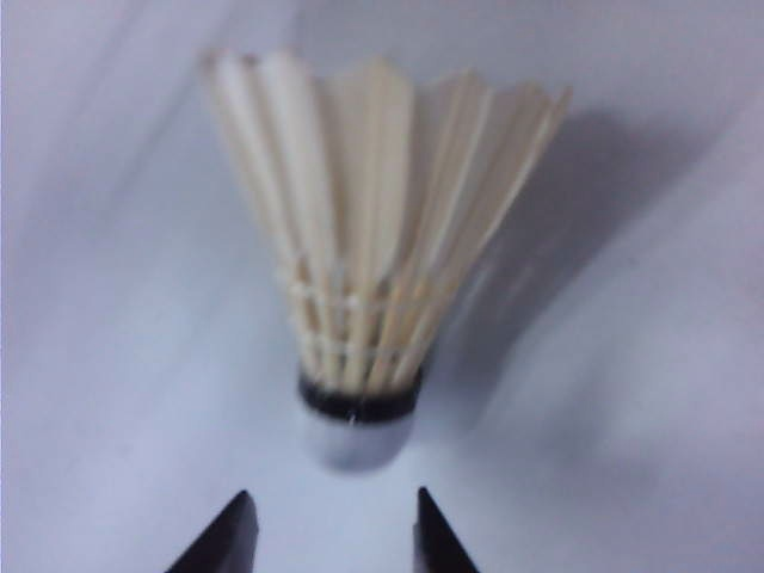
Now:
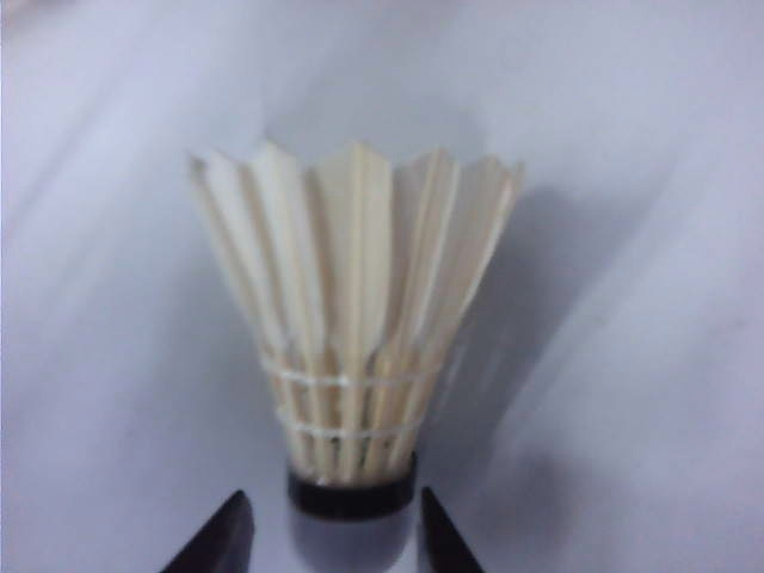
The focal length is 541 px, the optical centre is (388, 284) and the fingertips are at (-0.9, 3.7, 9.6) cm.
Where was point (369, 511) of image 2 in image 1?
[371, 416]
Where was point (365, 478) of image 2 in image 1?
[369, 389]
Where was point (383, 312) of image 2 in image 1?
[396, 241]
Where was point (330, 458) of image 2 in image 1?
[336, 368]
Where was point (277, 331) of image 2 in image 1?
[288, 246]
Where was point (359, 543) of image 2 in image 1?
[360, 444]
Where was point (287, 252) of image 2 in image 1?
[299, 170]
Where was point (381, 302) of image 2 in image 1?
[393, 232]
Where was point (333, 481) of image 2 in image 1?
[339, 389]
